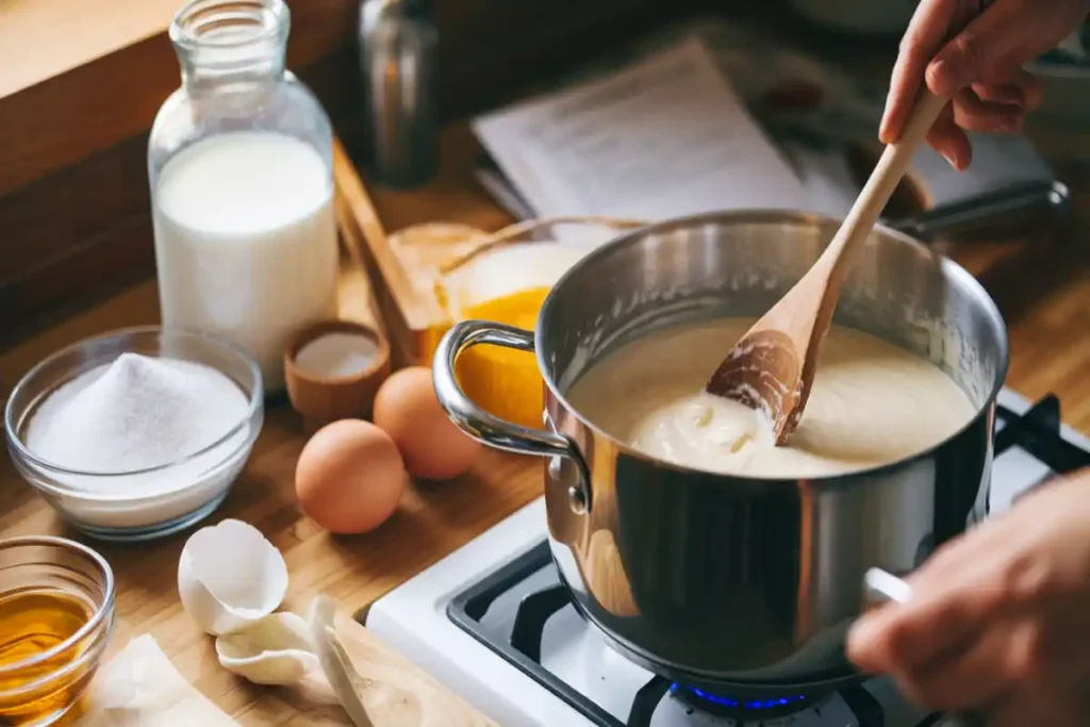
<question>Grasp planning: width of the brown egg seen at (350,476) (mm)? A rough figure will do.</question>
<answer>Around 48mm, I'd say.</answer>
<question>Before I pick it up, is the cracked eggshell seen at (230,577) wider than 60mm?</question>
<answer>no</answer>
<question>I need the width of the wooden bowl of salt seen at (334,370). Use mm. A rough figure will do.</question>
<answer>It measures about 50mm.</answer>
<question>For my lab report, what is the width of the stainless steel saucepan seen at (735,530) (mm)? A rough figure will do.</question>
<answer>Roughly 189mm.</answer>
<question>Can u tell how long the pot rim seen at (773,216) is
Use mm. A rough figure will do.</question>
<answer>Looks like 196mm.</answer>
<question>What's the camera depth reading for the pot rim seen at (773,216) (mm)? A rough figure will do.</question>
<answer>924mm.</answer>
